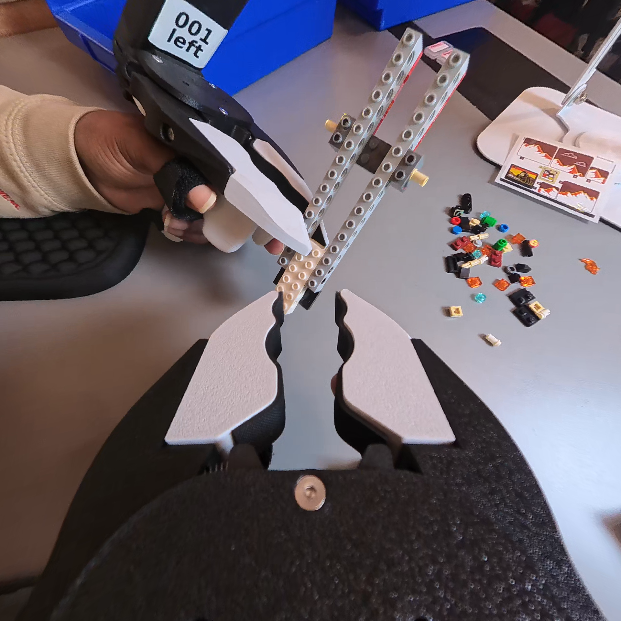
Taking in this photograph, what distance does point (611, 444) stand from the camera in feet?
0.580

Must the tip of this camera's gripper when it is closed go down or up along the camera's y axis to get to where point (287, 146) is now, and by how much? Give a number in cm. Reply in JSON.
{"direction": "up", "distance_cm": 17.5}

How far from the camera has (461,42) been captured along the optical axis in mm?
376

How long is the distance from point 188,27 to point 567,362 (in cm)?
34.0

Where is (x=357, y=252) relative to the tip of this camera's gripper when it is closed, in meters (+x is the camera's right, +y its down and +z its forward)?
(0.043, -0.045, 0.093)

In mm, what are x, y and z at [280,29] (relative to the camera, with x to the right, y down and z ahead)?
(-36, -338, 313)

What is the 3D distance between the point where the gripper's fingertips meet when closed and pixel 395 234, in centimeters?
14.3

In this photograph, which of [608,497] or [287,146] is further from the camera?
[287,146]

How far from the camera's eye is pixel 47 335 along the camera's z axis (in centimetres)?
20.5

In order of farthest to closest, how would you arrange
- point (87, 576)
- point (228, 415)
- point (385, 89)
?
point (385, 89)
point (228, 415)
point (87, 576)

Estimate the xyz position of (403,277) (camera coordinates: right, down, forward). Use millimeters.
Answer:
(81, -28, 227)

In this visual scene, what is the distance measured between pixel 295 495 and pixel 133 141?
7.86 inches

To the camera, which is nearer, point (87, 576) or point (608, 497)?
point (87, 576)

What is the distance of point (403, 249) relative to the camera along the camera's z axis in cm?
23.8

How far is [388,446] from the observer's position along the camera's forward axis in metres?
0.064

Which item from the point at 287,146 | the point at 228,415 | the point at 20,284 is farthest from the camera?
the point at 287,146

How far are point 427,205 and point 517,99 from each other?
0.214m

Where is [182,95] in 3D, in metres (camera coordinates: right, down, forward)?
(-0.070, -0.116, 0.141)

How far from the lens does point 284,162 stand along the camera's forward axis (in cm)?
18.4

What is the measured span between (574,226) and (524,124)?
0.471 ft

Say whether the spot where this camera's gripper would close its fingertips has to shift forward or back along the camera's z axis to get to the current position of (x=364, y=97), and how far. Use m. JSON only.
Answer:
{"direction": "forward", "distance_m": 0.181}

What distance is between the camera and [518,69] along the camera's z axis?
350 millimetres

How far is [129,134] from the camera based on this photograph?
0.155m

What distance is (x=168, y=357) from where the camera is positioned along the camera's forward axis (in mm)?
199

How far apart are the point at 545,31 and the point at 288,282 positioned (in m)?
2.198

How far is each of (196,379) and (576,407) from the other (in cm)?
25.4

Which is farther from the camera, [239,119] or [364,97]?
[364,97]
